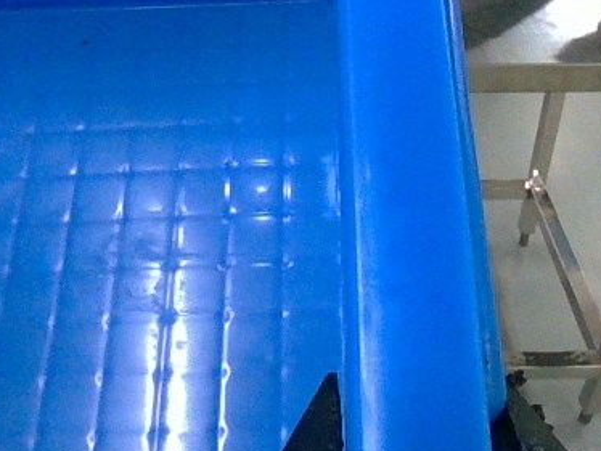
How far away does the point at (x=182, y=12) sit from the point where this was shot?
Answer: The camera is separated from the point at (x=182, y=12) by 306 mm.
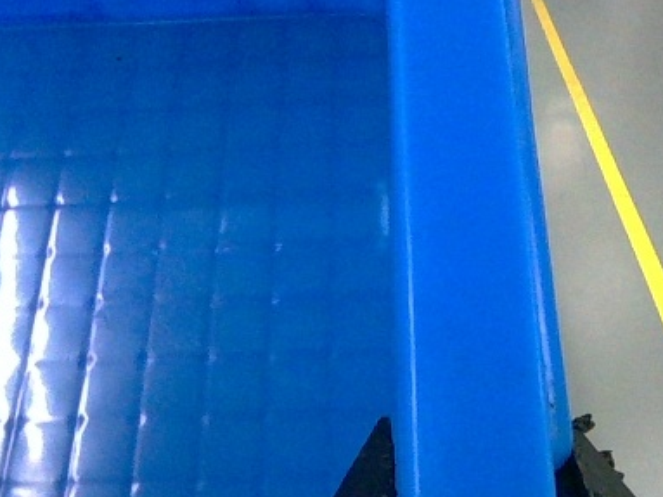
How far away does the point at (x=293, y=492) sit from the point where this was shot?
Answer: The camera is separated from the point at (x=293, y=492) by 222 mm.
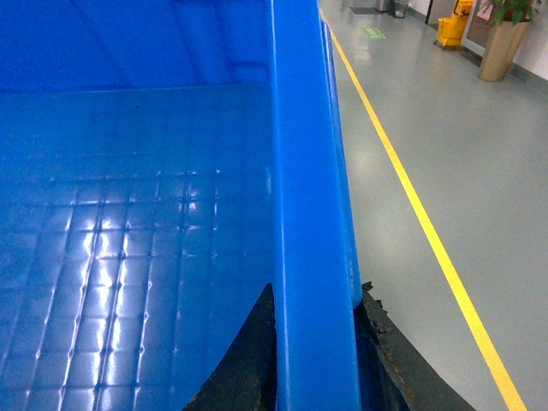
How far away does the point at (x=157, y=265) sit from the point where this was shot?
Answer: The camera is separated from the point at (x=157, y=265) by 235 mm.
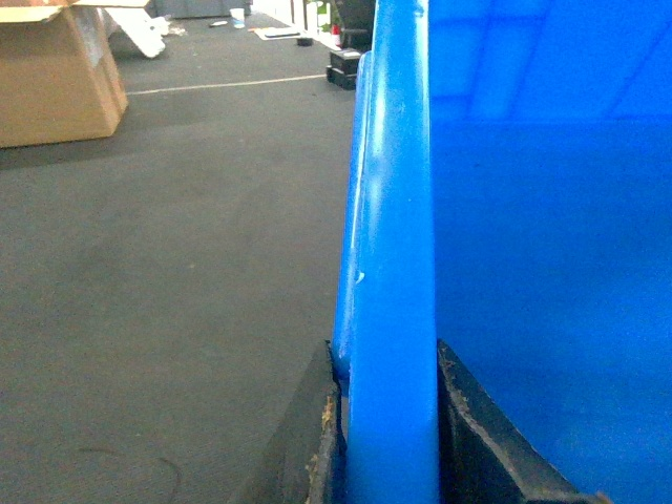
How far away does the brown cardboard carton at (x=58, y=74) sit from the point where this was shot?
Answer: The camera is separated from the brown cardboard carton at (x=58, y=74) by 842 mm.
